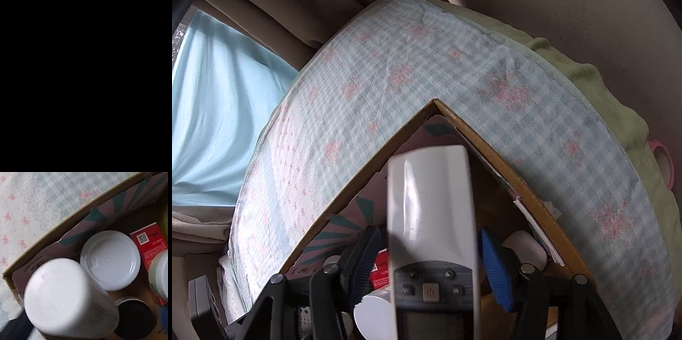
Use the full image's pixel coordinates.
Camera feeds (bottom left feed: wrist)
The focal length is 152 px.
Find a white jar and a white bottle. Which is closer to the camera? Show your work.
White jar: pixel (108, 259), depth ≈ 16.9 cm
White bottle: pixel (65, 299), depth ≈ 8.1 cm
Comparison: 8.1 < 16.9
Closer: white bottle
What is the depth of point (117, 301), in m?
0.20
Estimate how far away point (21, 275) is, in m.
0.14
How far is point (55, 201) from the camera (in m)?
0.23
